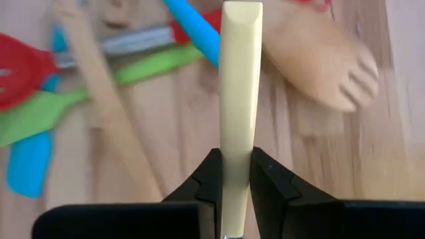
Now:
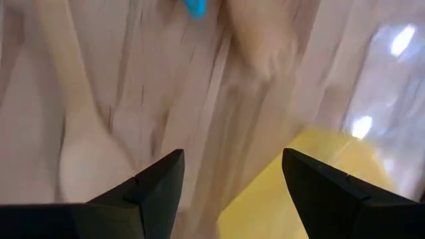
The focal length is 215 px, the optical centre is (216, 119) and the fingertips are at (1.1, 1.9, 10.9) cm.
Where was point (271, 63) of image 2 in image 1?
[345, 92]
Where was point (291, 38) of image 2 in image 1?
[361, 53]
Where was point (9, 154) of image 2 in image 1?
out of view
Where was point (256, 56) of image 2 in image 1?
[319, 90]
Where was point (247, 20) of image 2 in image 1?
[293, 55]
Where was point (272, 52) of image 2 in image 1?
[340, 79]
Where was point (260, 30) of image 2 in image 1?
[313, 60]
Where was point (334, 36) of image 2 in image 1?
out of view
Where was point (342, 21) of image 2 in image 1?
out of view
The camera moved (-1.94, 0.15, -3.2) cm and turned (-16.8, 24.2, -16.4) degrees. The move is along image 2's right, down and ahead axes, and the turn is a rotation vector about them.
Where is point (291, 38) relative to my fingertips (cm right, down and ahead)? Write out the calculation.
In image 1: (361, 53)
Lens distortion: small
Corrected for the turn = (361, 53) rotated by (16.8, -24.2, 16.4) degrees = (281, 26)
Shift in y = 26 - 38 = -12 px
Pixels from centre = 26 - 119 = -93 px
Depth = (focal length * move down - pixels from centre * move ahead) / shift = (215 * 0.15 - (-93) * (-3.2)) / (-12) = (32.25 - 297.6) / (-12) = -265.35 / (-12) = 22.1 cm
Right of the camera = (x - centre x) * depth / focal length = (291 - 216) * 22.1 / 215 = 7.7 cm
Down from the camera = (y - centre y) * depth / focal length = (38 - 119) * 22.1 / 215 = -8.3 cm
From the fingertips = (right, down, depth) - fingertips = (7.7, -8.3, 22.1) - (1.1, 1.9, 10.9) = (6.6, -10.2, 11.2) cm
Is that point where the fingertips would close? no
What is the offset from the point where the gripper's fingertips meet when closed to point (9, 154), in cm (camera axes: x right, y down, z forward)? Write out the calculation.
In image 1: out of view, so can't triangulate
Depth by eye ~ 18.2 cm
Right of the camera ~ -17.7 cm
Down from the camera ~ 3.0 cm
From the fingertips = (right, down, depth) - fingertips = (-17.7, 3.0, 18.2) - (1.1, 1.9, 10.9) = (-18.8, 1.1, 7.3) cm
Is that point where the fingertips would close? no
